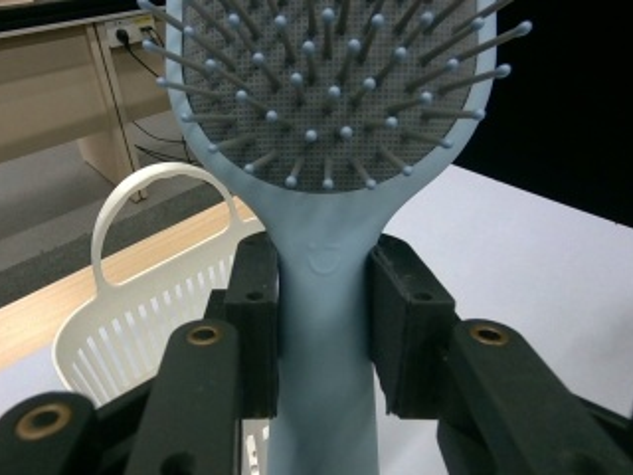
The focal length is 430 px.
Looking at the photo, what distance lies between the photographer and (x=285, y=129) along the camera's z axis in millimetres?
86

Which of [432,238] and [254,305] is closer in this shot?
[254,305]

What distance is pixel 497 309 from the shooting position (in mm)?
371

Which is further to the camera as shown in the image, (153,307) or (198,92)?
(153,307)

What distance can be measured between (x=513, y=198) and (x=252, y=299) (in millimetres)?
486

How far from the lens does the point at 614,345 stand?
34.4 cm

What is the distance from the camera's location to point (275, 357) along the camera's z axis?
0.080 m

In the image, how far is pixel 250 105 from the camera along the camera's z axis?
0.084 meters

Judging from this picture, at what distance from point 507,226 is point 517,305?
11.3 cm

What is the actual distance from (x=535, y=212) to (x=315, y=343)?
17.86 inches

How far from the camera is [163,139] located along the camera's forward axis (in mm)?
2115

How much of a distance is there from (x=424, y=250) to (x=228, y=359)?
15.17 inches

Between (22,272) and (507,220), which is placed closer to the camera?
(507,220)

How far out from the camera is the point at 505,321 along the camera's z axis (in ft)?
1.185

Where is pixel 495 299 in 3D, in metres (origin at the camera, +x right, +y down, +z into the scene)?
(0.153, 0.053, 0.379)

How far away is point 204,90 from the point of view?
82 mm

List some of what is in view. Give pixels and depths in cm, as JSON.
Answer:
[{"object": "brush", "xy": [331, 287], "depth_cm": 9.3}]

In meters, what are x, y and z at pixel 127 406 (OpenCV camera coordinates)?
(-0.030, 0.027, 0.065)
